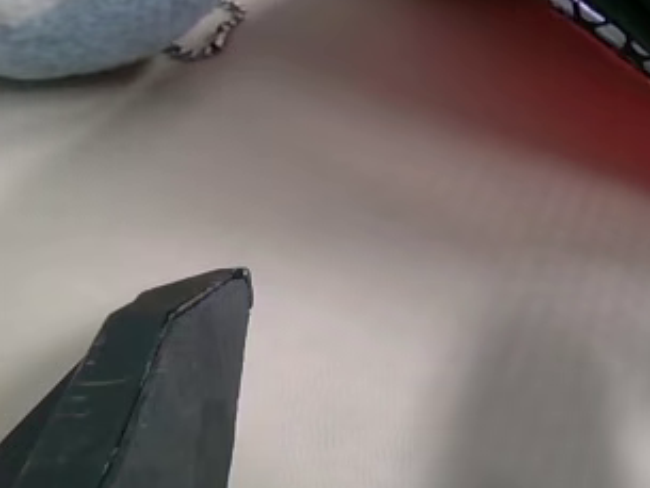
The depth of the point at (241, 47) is 163 millimetres.
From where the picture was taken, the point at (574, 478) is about 111 millimetres away.
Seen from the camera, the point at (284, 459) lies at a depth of 108 millimetres.
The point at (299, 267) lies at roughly 130 millimetres from the camera.
